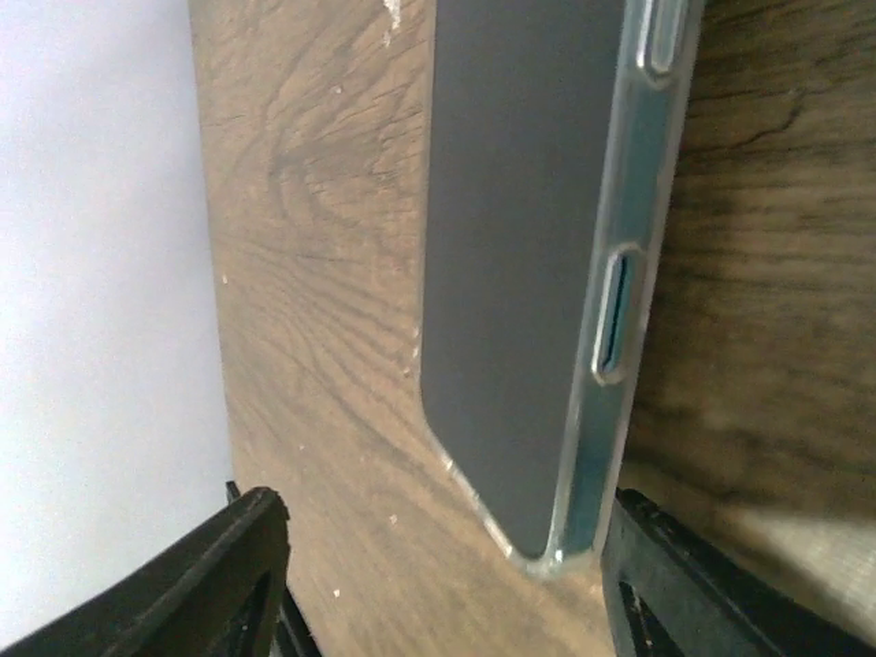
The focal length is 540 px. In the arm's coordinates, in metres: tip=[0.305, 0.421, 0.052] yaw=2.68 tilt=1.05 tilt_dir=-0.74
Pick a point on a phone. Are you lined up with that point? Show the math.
Phone: at (561, 95)
Going straight down, the gripper lands at: (519, 497)
Offset right in the image ≈ 0.010 m
Offset up in the image ≈ 0.071 m
Image right, in the arm's axes = (cos(yaw), sin(yaw)) = (cos(2.68), sin(2.68)) = (-0.895, 0.445)
Image up, in the arm's axes = (-sin(yaw), cos(yaw)) = (-0.445, -0.895)
Move = offset right · image right + offset up · image up = 0.010 · (-0.895, 0.445) + 0.071 · (-0.445, -0.895) = (-0.041, -0.059) m
Goal = tip + move = (0.305, 0.421) + (-0.041, -0.059) = (0.264, 0.362) m
Distance to move = √((-0.041)² + (-0.059)²) = 0.072 m
Lined up (within 0.02 m)? 0.072 ≥ 0.02, so no
